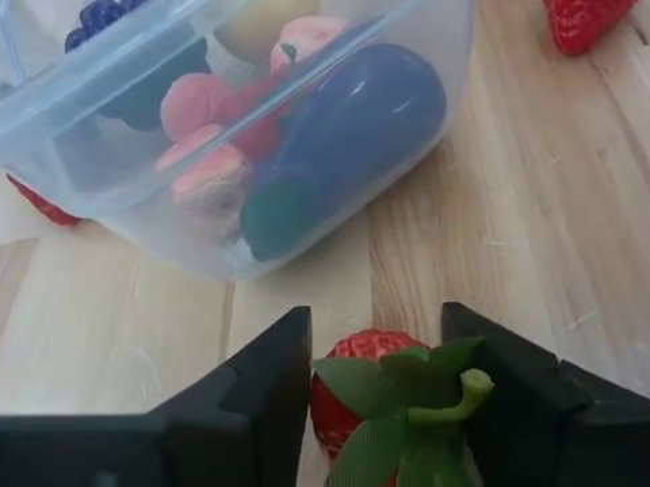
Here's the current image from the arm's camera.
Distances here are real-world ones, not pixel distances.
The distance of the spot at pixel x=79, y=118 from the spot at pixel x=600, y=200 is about 11.7 cm.
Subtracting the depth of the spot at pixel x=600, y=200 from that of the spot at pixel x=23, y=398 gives 3.0 cm.
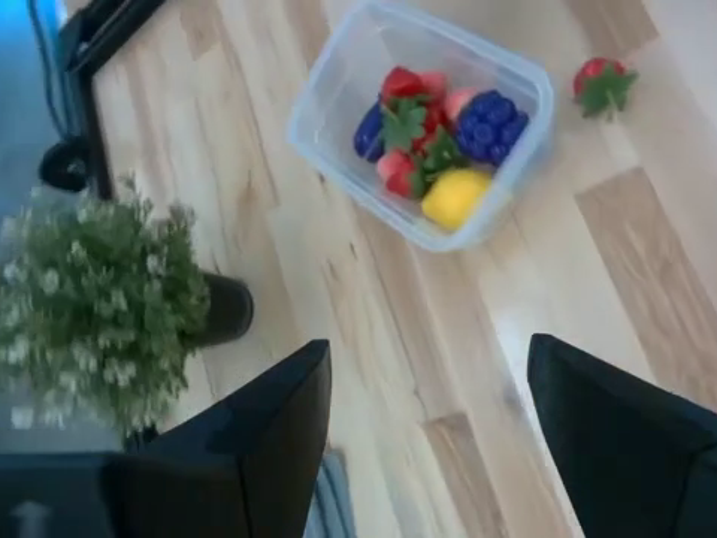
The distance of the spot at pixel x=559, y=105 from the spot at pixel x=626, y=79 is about 5.0 cm.
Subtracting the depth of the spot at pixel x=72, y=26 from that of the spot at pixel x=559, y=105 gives -34.7 cm.
